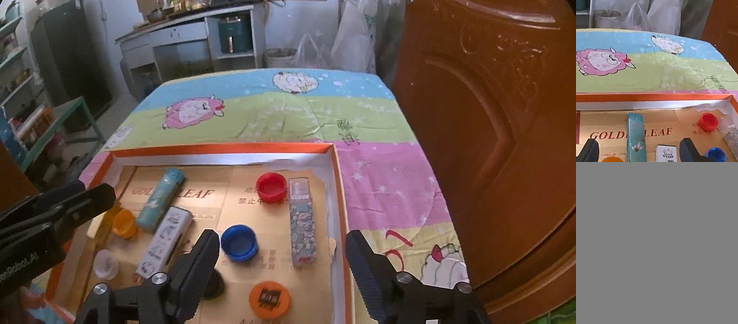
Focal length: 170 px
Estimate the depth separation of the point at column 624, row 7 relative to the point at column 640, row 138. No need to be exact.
1574 mm
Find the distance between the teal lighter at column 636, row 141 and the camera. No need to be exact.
191 mm
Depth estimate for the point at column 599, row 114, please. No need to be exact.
224 mm
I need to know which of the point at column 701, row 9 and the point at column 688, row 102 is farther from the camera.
the point at column 701, row 9
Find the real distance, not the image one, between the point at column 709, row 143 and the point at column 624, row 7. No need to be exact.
1857 mm
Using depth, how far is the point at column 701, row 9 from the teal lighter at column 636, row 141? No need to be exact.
1444 mm
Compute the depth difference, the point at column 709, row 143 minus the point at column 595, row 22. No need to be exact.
-1302 mm
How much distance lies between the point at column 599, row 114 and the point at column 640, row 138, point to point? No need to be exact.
71 mm
